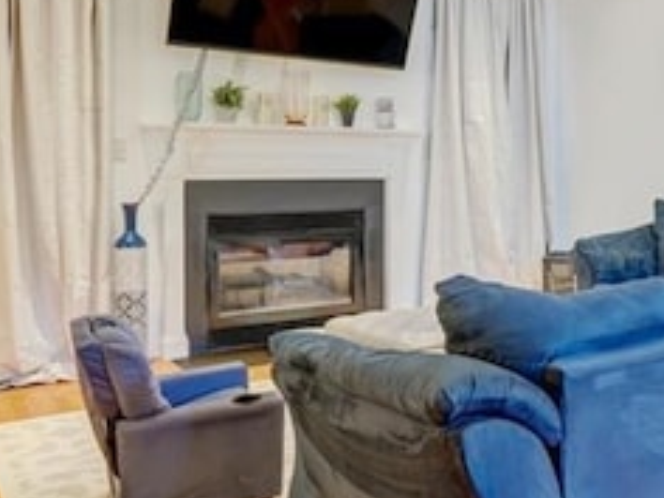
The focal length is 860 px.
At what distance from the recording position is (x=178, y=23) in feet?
16.0

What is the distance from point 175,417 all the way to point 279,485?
45 centimetres

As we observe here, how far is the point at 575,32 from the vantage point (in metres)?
6.10

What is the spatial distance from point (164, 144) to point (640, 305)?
376 centimetres

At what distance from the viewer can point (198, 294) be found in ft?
17.1

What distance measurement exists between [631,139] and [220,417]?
3.84 meters

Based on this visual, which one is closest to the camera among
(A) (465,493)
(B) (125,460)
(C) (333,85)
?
(A) (465,493)

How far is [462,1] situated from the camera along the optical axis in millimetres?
5808

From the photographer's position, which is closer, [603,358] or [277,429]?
[603,358]

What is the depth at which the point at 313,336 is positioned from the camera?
217 centimetres

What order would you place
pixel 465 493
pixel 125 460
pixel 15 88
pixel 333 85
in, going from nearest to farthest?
pixel 465 493 → pixel 125 460 → pixel 15 88 → pixel 333 85

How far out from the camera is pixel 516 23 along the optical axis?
6043 mm

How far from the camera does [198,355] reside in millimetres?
5244

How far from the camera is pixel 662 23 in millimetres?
5262

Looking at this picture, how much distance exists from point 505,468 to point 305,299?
13.6 ft

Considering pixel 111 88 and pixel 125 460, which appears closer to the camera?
pixel 125 460

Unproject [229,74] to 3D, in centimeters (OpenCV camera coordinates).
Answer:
(-58, -104, 523)

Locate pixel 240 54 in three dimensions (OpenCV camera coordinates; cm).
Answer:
(-52, -116, 521)

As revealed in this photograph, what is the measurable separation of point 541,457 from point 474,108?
15.1 ft

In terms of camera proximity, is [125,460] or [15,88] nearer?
[125,460]

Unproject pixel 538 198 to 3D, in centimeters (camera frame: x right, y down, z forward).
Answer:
(153, -37, 617)

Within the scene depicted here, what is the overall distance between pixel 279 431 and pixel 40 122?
94.6 inches

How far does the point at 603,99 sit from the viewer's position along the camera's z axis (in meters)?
5.87
